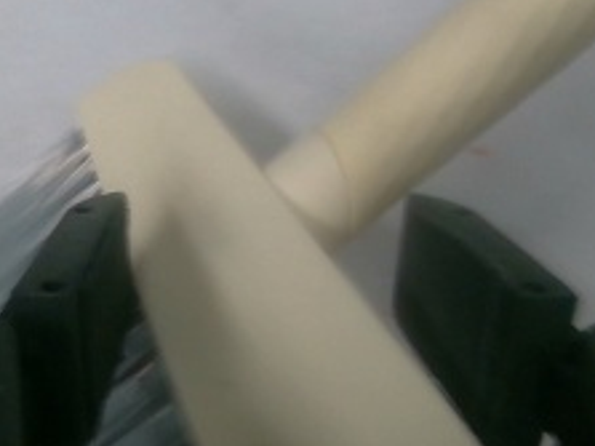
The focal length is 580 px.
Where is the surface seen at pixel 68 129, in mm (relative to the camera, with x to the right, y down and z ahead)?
(-73, -30, 176)

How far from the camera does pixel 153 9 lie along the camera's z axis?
0.18 m

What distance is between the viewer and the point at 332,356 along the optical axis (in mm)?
78

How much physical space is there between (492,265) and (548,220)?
0.08m

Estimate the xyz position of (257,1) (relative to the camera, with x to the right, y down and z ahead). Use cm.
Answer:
(-1.3, -6.8, 17.8)

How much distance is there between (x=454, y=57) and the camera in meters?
0.12

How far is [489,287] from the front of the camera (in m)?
0.08

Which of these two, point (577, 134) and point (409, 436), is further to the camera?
point (577, 134)

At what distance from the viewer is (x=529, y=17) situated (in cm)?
11.7

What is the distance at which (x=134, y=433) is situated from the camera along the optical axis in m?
0.14

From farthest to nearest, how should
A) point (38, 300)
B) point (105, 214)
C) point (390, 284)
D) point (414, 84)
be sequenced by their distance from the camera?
1. point (390, 284)
2. point (414, 84)
3. point (105, 214)
4. point (38, 300)

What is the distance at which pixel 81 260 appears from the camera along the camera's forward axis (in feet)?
0.25

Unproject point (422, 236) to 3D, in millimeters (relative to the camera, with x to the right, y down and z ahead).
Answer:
(20, 2, 97)

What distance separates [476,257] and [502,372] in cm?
1.6

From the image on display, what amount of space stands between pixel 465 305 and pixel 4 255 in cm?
14.0

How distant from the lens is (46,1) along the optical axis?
191 mm

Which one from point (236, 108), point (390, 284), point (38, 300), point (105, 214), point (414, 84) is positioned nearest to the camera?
point (38, 300)

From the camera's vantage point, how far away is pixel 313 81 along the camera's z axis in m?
0.17

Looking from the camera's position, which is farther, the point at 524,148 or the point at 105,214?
the point at 524,148

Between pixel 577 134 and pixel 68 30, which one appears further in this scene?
pixel 68 30

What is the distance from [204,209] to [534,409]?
5.7 centimetres

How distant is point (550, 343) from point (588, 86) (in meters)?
0.10
